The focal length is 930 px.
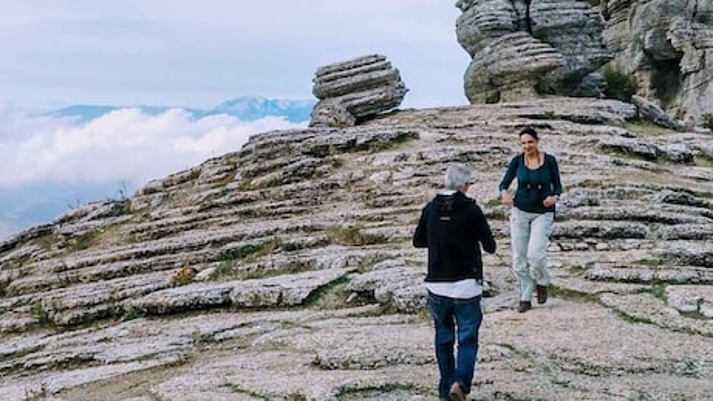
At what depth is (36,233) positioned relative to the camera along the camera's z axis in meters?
32.5

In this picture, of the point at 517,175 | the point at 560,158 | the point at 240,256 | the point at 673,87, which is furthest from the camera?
the point at 673,87

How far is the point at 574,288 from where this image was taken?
692 inches

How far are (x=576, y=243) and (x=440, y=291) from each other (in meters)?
10.8

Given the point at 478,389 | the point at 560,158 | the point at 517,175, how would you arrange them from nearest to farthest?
the point at 478,389
the point at 517,175
the point at 560,158

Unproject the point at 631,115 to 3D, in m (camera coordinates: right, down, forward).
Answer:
(11.36, -3.51, 37.46)

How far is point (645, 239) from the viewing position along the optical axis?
20771 mm

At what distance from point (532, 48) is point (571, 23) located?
3783mm

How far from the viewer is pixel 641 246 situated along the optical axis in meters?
20.0

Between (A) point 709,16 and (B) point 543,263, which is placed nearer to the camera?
(B) point 543,263

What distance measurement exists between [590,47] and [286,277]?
32.2 m

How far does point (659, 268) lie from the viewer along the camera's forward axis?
60.0 feet

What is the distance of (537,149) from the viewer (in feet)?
51.0

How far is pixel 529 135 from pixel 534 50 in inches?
1229

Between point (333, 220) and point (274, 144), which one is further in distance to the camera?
point (274, 144)

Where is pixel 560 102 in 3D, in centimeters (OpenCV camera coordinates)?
(862, -411, 3844)

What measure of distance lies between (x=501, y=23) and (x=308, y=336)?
3498 cm

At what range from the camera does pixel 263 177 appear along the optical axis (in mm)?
30381

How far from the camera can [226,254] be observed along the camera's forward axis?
77.9ft

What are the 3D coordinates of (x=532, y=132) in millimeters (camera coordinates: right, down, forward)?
(2956, -1140, 15299)

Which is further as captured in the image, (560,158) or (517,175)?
(560,158)

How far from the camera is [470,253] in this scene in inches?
419

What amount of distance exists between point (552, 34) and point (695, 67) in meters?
29.3
